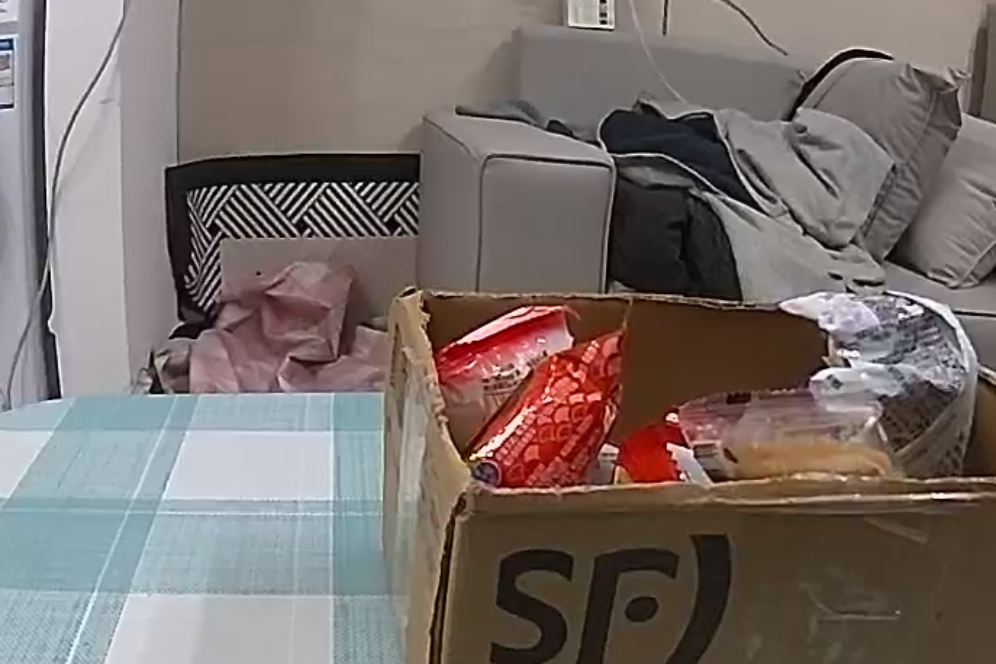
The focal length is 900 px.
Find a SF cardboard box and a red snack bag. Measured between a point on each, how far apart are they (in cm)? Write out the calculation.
SF cardboard box: at (609, 653), depth ~ 23.8 cm
Red snack bag: at (545, 437), depth ~ 28.0 cm
Difference across the image ~ 6.1 cm
Depth difference = 28.0 - 23.8 = 4.2 cm
Distance = sqrt(difference across the image**2 + depth difference**2) = sqrt(6.1**2 + 4.2**2) = 7.4 cm
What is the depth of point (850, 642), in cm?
24.7
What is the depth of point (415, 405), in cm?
30.5
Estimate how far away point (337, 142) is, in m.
2.015
